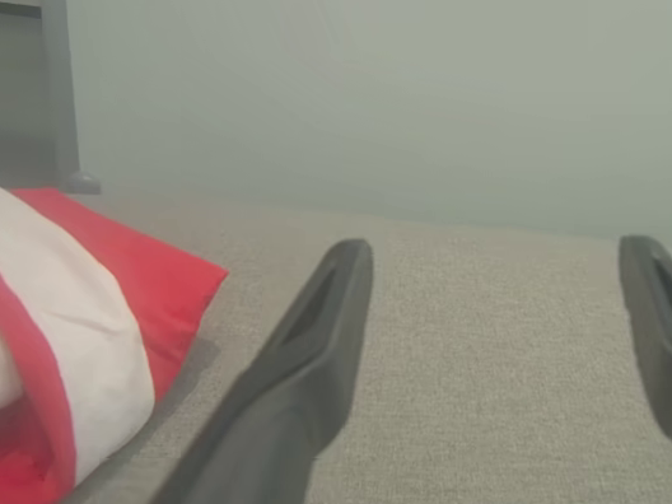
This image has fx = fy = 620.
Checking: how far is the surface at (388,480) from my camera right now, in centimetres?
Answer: Approximately 27.5 centimetres.
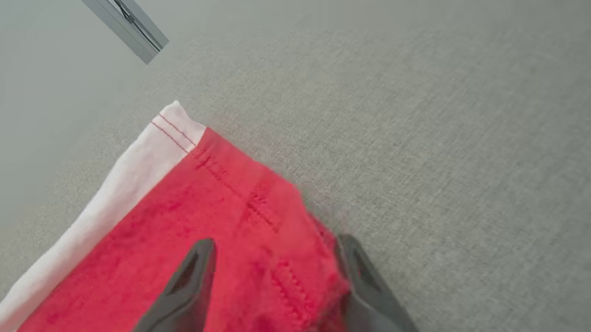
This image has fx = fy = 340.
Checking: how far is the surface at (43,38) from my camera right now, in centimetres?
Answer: Approximately 55.8 centimetres.
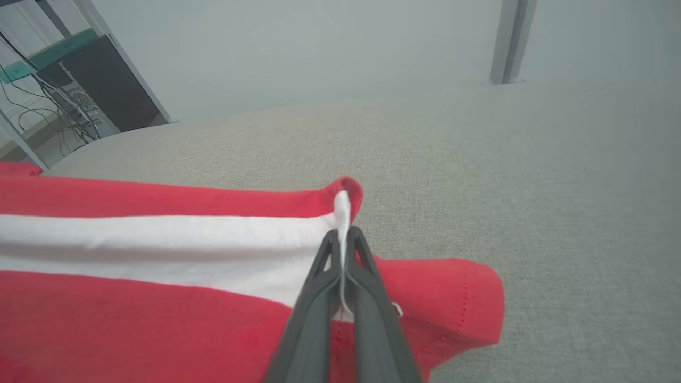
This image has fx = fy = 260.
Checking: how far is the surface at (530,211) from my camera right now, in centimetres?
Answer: Approximately 20.2 centimetres.
